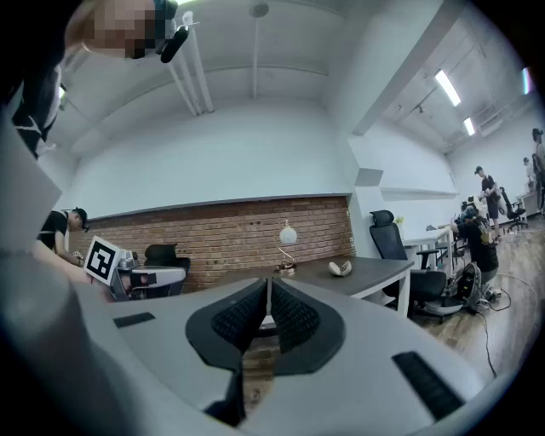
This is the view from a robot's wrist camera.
- Could you estimate how far the point at 381,142 is from the camera?
- 1.63m.
- Could you estimate how far the point at 240,174 is from the camera?
- 1.26m.
- Could you estimate how far the point at 352,175 is from the camera?
- 1.27m.
- Could you estimate how far the point at 249,237 is from the camera?
- 1.26m.
- Could you estimate how far the point at 315,206 is from the camera?
- 1.40m.
- Could you estimate how far the point at 185,169 is from the camera?
- 1.23m.
- What is the depth value of the point at 192,113?
- 1.39m.
- From the point at 240,174, how far is the point at 381,142?
- 2.35m.
